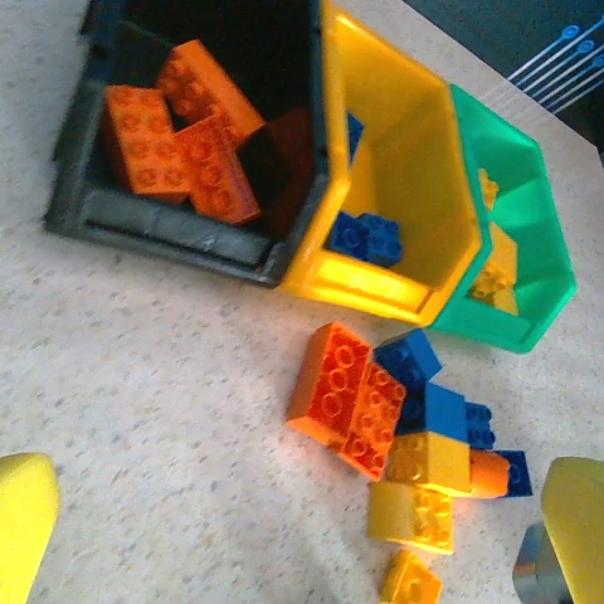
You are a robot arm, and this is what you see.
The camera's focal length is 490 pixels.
> A puck slides from the orange brick near (136,125) horizontally toward the right border of the image. Will it go over the image's central vertical line?
a. yes
b. no
a. yes
> If the orange lego near (198,88) and the blue brick near (477,414) are sorted by x with reverse=True, which ends up last, the blue brick near (477,414) or the orange lego near (198,88)?
a. the blue brick
b. the orange lego
b. the orange lego
> To centre the yellow bin near (405,176) in the photo, should the camera be panned right or left?
a. right
b. left
a. right
> A speaker who always confuses left and right asks for 'the right one' of the blue brick near (477,414) and the orange lego near (198,88) in this picture. Which do they actually want, the orange lego near (198,88) or the blue brick near (477,414)?
a. the orange lego
b. the blue brick
a. the orange lego
> If you read the image row by row starting at the bottom edge, which of the blue brick near (477,414) or the orange brick near (136,125) comes up first?
a. the orange brick
b. the blue brick
b. the blue brick
